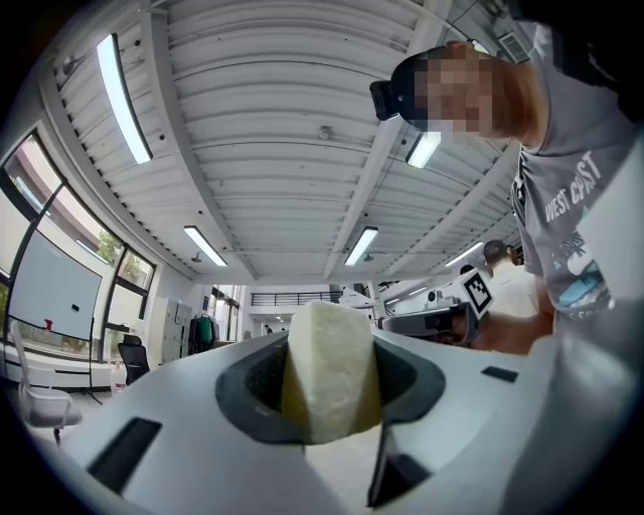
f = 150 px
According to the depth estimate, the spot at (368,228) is 2.04 meters from the camera.
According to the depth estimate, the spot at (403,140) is 1.26 meters from the camera.
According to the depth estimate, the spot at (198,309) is 3.79 meters from the camera.
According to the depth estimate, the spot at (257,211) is 2.03 meters from the camera.
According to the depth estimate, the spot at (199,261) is 2.32 meters from the camera.
